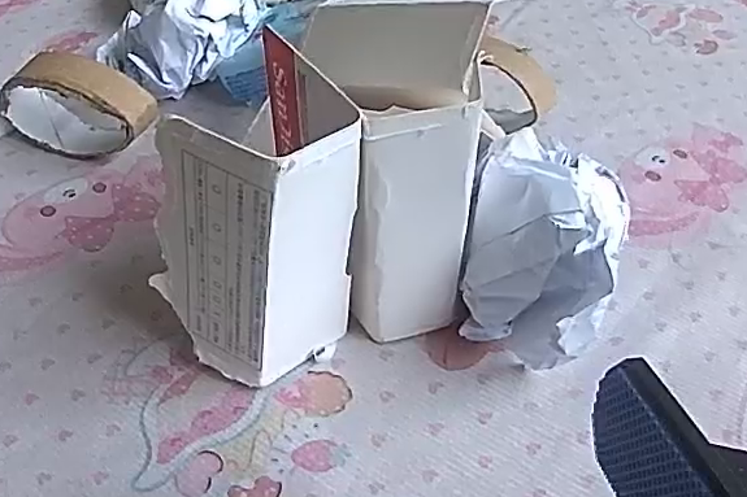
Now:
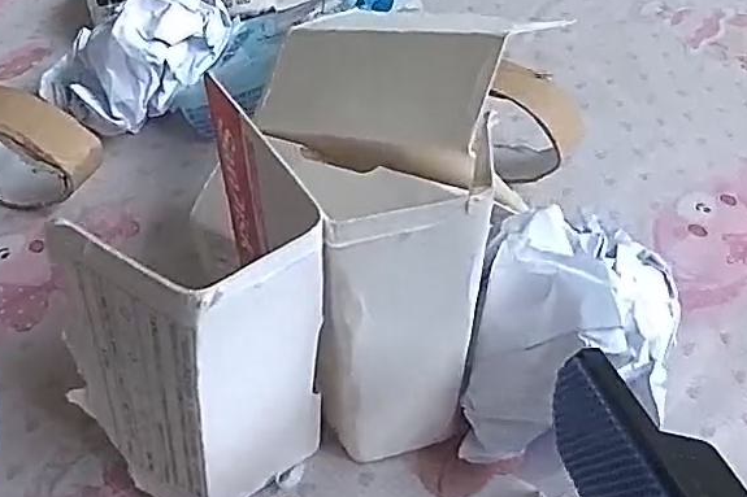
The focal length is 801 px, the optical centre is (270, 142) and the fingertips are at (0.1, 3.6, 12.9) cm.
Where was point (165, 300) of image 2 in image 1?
[252, 168]
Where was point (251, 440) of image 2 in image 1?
[297, 316]
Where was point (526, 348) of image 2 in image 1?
[509, 233]
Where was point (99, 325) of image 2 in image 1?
[191, 205]
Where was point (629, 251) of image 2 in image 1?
[589, 165]
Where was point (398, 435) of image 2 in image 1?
[411, 318]
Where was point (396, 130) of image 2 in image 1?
[404, 77]
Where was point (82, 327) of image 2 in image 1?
[175, 212]
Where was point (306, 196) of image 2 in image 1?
[346, 102]
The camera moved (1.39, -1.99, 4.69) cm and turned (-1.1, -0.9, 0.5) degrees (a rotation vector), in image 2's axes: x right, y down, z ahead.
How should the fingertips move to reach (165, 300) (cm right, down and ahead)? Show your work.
In image 1: (252, 168)
Lens distortion: small
With the camera's turn undone = (252, 168) rotated by (1.1, 0.9, -0.5) degrees = (265, 153)
Shift in y = 153 - 300 = -147 px
Pixels from centre = 153 - 142 = 11 px
Depth = (focal length × move down - pixels from centre × move ahead) / shift = (801 × (-1.99) - 11 × 4.69) / (-147) = (-1593.99 - 51.59) / (-147) = -1645.58 / (-147) = 11.2 cm
Right of the camera = (x - centre x) × depth / focal length = (165 - 270) × 11.2 / 801 = -1.5 cm
Down from the camera = (y - centre y) × depth / focal length = (300 - 142) × 11.2 / 801 = 2.2 cm
From the fingertips = (right, down, depth) - fingertips = (-1.5, 2.2, 11.2) - (0.1, 3.6, 12.9) = (-1.6, -1.4, -1.7) cm
Between the fingers? maybe
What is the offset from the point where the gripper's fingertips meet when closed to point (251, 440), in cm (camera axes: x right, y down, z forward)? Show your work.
In image 1: (297, 316)
Lens distortion: too large to triangulate
Depth by eye ≈ 14.1 cm
Right of the camera ≈ -0.4 cm
Down from the camera ≈ 5.5 cm
From the fingertips = (right, down, depth) - fingertips = (-0.4, 5.5, 14.1) - (0.1, 3.6, 12.9) = (-0.5, 1.9, 1.2) cm
Between the fingers? no
